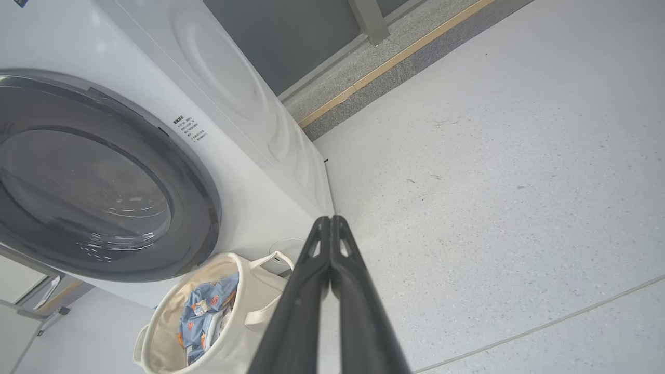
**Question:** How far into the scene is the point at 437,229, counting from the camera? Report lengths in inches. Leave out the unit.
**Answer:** 23

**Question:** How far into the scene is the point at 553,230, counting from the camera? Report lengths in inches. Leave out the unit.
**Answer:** 17

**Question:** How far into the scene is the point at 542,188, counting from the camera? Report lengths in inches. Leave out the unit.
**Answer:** 20

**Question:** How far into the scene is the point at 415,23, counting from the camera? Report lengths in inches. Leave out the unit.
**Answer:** 42

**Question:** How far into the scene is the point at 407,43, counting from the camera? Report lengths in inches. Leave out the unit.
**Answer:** 39

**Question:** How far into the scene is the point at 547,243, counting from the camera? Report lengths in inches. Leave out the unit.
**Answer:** 17

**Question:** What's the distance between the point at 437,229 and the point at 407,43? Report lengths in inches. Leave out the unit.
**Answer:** 31

